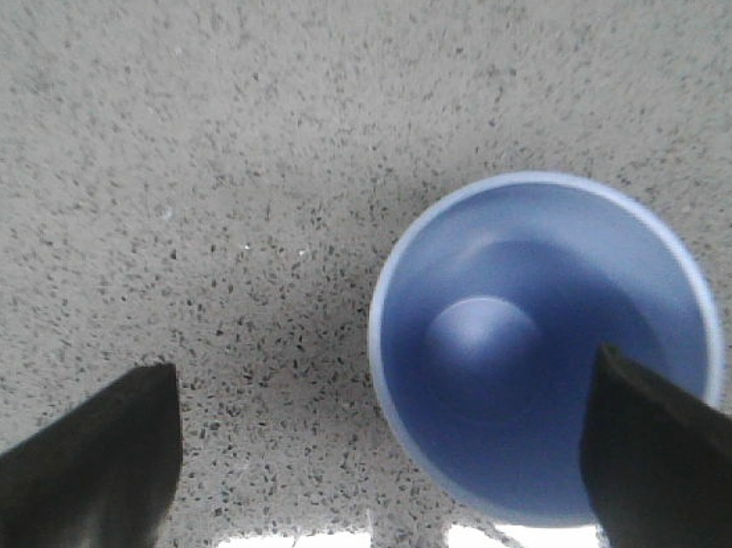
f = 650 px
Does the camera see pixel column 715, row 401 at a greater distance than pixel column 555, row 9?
Nope
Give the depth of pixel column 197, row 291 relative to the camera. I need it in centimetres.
About 25.9 centimetres.
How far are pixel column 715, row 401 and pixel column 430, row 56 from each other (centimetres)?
Just about 18.5 centimetres.
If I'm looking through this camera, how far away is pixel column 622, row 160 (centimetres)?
Estimated at 25.9 centimetres.
